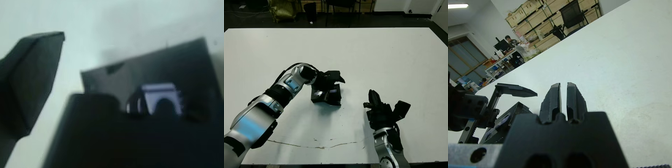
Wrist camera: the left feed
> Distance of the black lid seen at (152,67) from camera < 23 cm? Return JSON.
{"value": true}
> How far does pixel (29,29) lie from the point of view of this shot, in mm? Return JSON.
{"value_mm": 182}
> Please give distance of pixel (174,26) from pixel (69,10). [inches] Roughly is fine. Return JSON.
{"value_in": 3}
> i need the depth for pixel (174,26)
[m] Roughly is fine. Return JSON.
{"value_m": 0.13}
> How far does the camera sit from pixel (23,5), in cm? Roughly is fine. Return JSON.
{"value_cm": 19}
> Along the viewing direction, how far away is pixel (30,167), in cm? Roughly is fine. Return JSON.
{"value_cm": 17}
